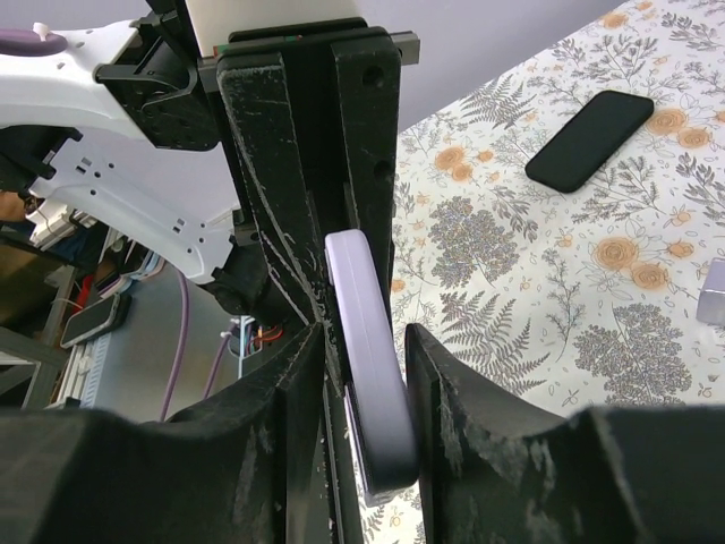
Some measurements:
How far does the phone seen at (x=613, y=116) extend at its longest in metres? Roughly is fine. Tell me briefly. The span of the phone seen at (x=613, y=116) along its longest direction is 0.15m.
